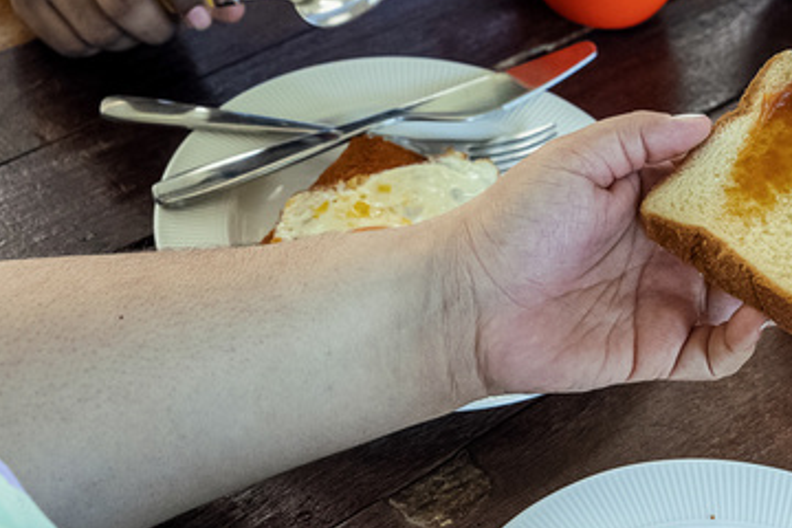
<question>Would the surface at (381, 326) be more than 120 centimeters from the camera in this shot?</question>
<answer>no</answer>
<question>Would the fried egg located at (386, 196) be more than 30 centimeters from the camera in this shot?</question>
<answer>yes</answer>
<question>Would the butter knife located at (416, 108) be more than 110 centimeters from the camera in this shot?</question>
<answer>no</answer>
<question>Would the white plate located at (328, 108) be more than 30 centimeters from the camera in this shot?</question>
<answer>yes</answer>
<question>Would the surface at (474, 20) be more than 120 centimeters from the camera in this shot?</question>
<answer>no</answer>
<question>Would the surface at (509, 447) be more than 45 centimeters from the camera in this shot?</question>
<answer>yes</answer>
